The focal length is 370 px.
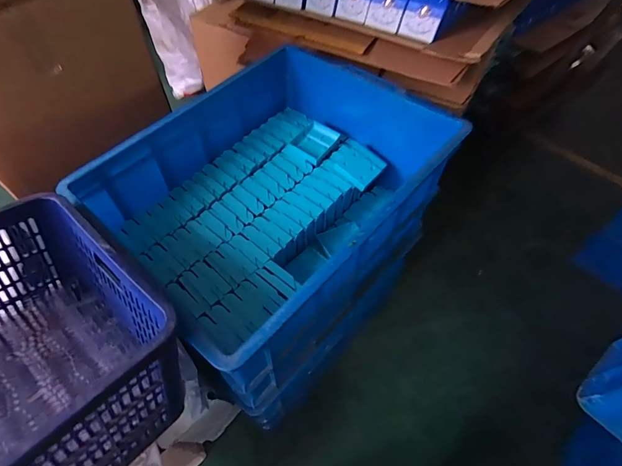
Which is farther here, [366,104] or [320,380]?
[320,380]

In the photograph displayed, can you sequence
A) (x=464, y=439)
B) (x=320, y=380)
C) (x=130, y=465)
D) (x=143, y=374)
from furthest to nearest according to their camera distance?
(x=320, y=380), (x=464, y=439), (x=130, y=465), (x=143, y=374)

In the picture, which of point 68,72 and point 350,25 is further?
point 350,25

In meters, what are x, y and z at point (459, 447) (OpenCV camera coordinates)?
(0.403, 0.596, 1.074)

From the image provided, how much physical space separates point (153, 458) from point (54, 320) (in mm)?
384

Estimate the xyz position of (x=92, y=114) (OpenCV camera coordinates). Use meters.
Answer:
(-0.564, -0.305, 0.881)

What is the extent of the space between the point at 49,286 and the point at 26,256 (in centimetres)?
9.6

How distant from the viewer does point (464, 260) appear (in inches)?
81.53

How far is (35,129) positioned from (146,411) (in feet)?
2.328

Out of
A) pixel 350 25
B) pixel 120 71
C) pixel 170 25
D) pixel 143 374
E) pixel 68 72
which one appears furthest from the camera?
pixel 170 25

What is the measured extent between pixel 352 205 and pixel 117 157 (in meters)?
0.638

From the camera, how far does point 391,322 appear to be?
50.51 inches

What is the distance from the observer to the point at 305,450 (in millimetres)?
1162

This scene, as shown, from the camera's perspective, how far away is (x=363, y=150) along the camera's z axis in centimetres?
102.0

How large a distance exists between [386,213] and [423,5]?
1.712 ft

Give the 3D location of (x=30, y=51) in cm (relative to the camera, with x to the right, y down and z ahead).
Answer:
(-59.5, -38.5, 70.8)

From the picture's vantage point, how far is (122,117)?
0.941 metres

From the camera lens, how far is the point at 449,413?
3.622ft

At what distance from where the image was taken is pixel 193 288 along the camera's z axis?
0.792m

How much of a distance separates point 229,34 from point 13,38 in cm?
107.2

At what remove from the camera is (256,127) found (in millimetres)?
1101

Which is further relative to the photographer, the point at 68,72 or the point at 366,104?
the point at 366,104

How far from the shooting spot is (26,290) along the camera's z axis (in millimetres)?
707
